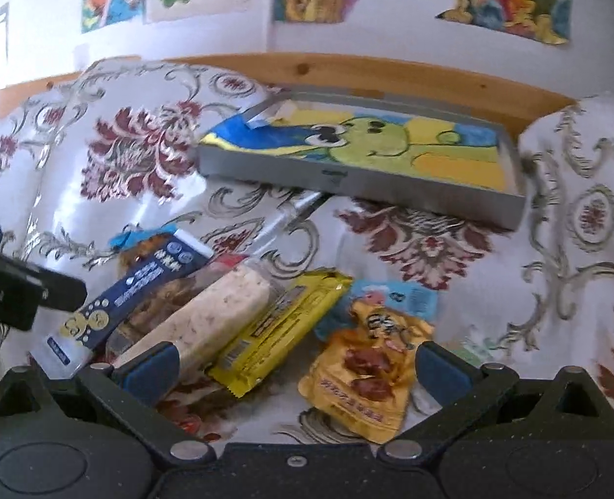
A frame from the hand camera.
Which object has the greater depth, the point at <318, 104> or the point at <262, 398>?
point at <318, 104>
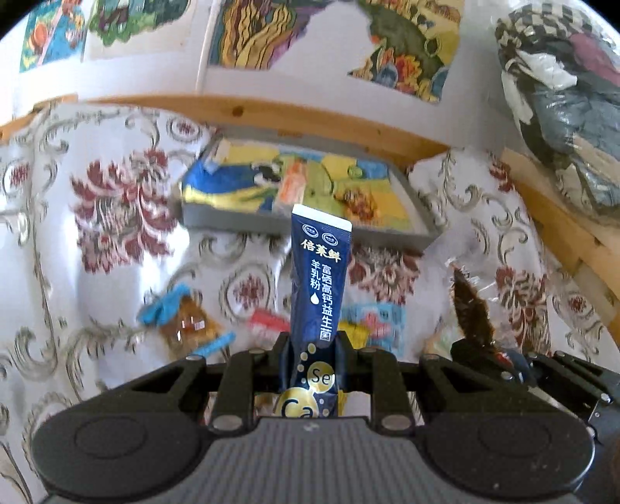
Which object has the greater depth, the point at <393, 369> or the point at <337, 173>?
point at <337, 173>
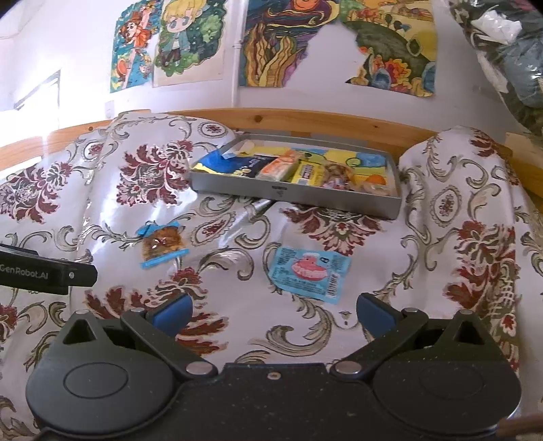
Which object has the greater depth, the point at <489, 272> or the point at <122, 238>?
point at <122, 238>
